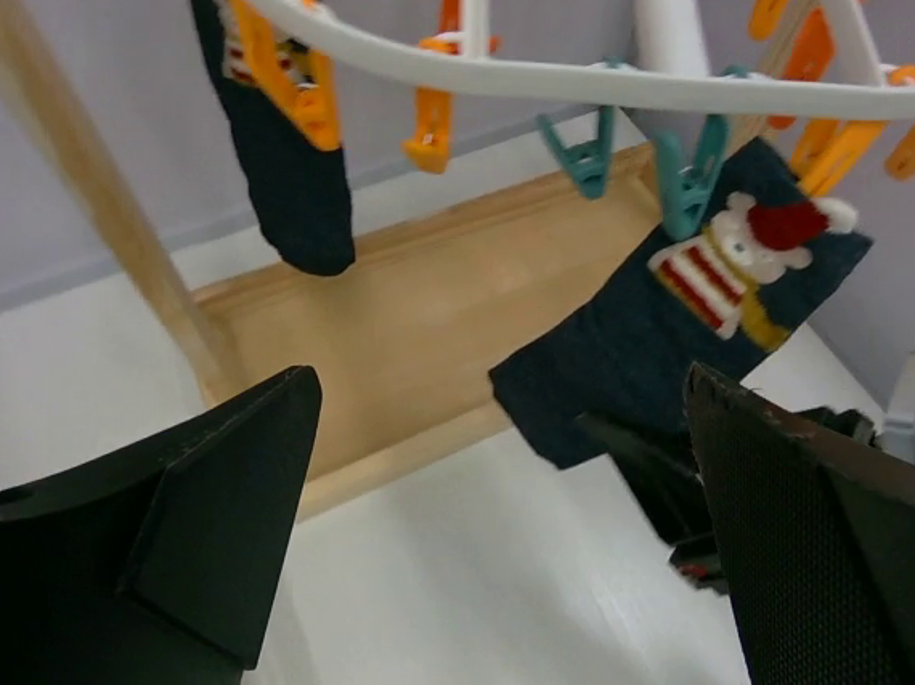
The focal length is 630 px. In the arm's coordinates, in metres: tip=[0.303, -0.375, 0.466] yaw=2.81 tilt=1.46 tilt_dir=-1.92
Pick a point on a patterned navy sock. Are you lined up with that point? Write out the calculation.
Patterned navy sock: at (716, 299)
Spot straight below the gripper: (439, 618)
Error right in the image ~ 0.113 m
Error up in the image ~ 0.095 m
Image right, in the arm's axes = (cos(yaw), sin(yaw)) = (cos(2.81), sin(2.81)) = (-0.946, 0.326)
Image up, in the arm's axes = (-sin(yaw), cos(yaw)) = (-0.326, -0.946)
Move = error right * image right + error up * image up = 0.113 * (-0.946, 0.326) + 0.095 * (-0.326, -0.946) = (-0.138, -0.053) m
Goal = tip + move = (0.303, -0.375) + (-0.138, -0.053) = (0.165, -0.428) m
Distance to move = sqrt((-0.138)**2 + (-0.053)**2) = 0.148 m
Lined up (within 0.02 m)? 0.148 >= 0.02, so no
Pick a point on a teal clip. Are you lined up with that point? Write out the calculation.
Teal clip: at (684, 183)
Spot straight below the gripper: (439, 618)
Error right in the image ~ 0.090 m
Error up in the image ~ 0.129 m
Image right, in the arm's axes = (cos(yaw), sin(yaw)) = (cos(2.81), sin(2.81)) = (-0.946, 0.326)
Image up, in the arm's axes = (-sin(yaw), cos(yaw)) = (-0.326, -0.946)
Move = error right * image right + error up * image up = 0.090 * (-0.946, 0.326) + 0.129 * (-0.326, -0.946) = (-0.127, -0.093) m
Goal = tip + move = (0.303, -0.375) + (-0.127, -0.093) = (0.176, -0.468) m
Distance to move = sqrt((-0.127)**2 + (-0.093)**2) = 0.157 m
Lined up (within 0.02 m)? 0.157 >= 0.02, so no
